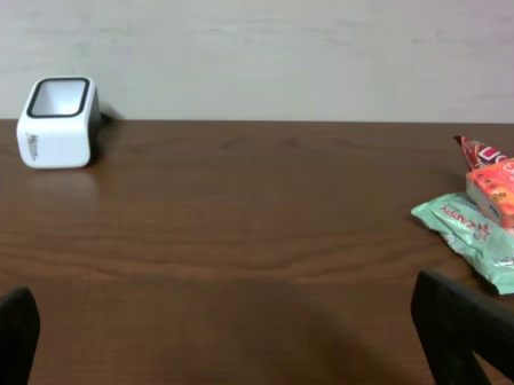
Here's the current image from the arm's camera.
**Looking at the image, is the orange box @ (511,218) situated on the gripper's left or right?**
right

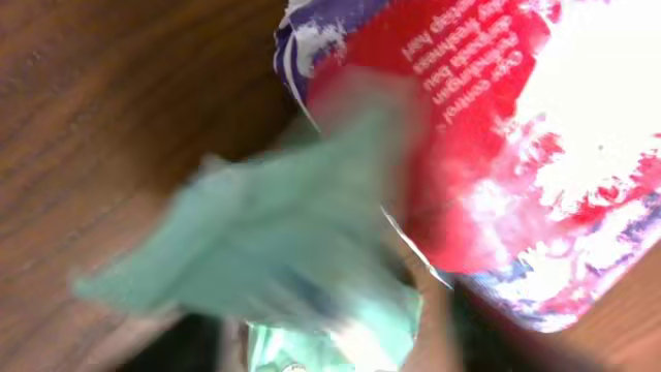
**Looking at the image, is the green packet @ (279,238) situated on the gripper's left or right?**
left

